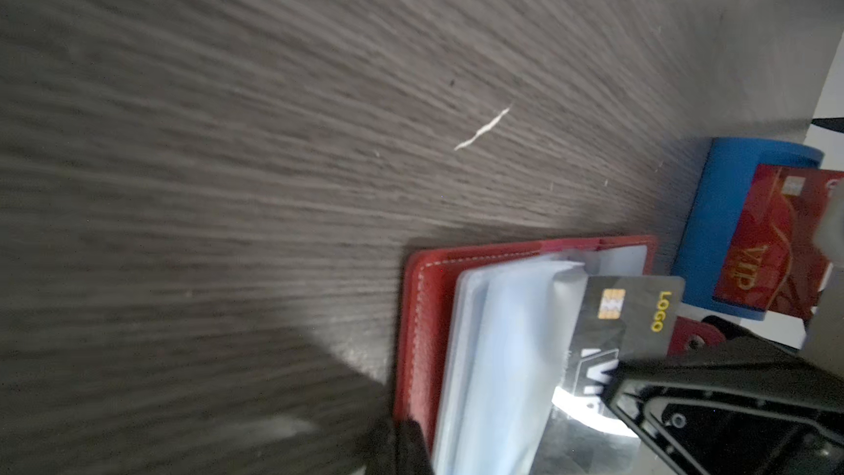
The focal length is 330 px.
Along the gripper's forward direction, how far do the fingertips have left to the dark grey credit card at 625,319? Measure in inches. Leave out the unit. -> 1.5
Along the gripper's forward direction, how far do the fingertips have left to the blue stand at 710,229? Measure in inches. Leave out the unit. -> 5.3
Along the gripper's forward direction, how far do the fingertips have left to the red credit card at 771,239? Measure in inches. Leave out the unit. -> 4.8
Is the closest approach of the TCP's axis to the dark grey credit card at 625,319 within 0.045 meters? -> nope
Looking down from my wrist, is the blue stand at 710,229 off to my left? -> nope
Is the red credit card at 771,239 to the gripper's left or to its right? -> right
